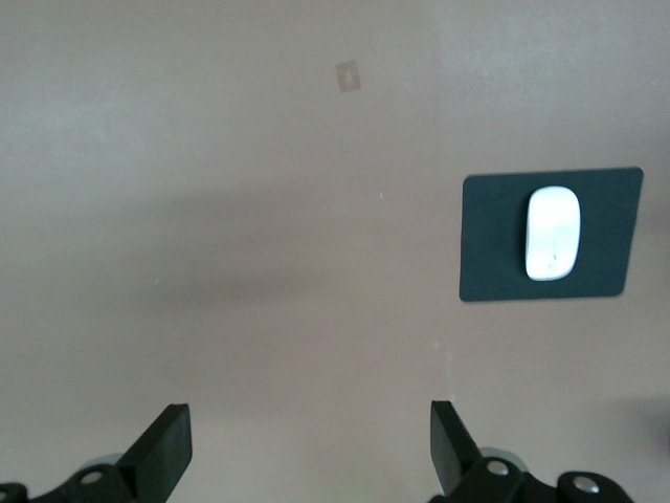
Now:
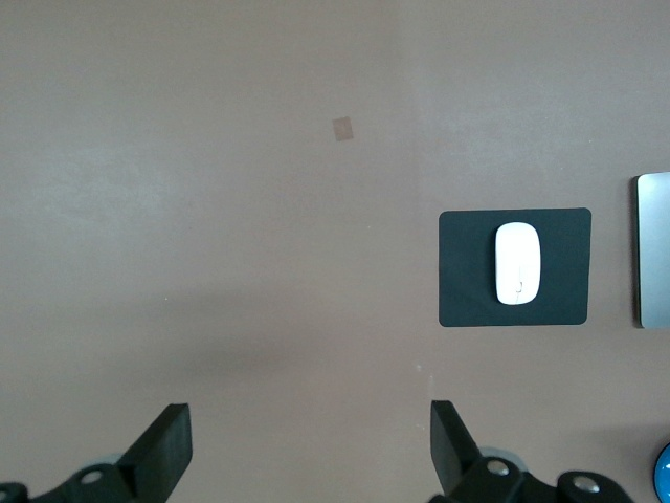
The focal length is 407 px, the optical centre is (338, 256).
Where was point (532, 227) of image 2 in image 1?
[572, 192]
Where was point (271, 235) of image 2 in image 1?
[269, 207]
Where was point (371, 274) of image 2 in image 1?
[384, 248]
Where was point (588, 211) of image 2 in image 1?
[640, 170]
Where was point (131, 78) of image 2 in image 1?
[79, 15]
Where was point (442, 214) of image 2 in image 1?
[467, 178]
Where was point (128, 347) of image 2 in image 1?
[121, 331]
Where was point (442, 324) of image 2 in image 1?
[462, 300]
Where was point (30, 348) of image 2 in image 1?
[17, 334]
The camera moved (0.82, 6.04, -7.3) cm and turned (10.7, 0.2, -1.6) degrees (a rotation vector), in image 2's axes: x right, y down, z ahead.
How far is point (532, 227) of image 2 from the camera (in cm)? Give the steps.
Match in image 1: (572, 192)
Lens distortion: small
With the camera's turn undone = (572, 192) rotated by (-10.7, -0.2, 1.6) degrees = (568, 275)
Parallax in y = 275 - 227 = 48 px
Pixels from centre = 275 - 256 = 19 px
Depth = (focal length * move down - pixels from centre * move ahead) / parallax = (407 * 6.04 - 19 * (-7.3)) / 48 = (2458.28 - (-138.7)) / 48 = 2596.98 / 48 = 54.1 cm
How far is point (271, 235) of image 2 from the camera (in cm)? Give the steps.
Match in image 1: (269, 207)
Lens distortion: small
With the camera's turn undone = (269, 207) rotated by (-10.7, -0.2, 1.6) degrees = (268, 281)
Parallax in y = 281 - 235 = 46 px
Pixels from centre = 281 - 256 = 25 px
Depth = (focal length * move down - pixels from centre * move ahead) / parallax = (407 * 6.04 - 25 * (-7.3)) / 46 = (2458.28 - (-182.5)) / 46 = 2640.78 / 46 = 57.4 cm
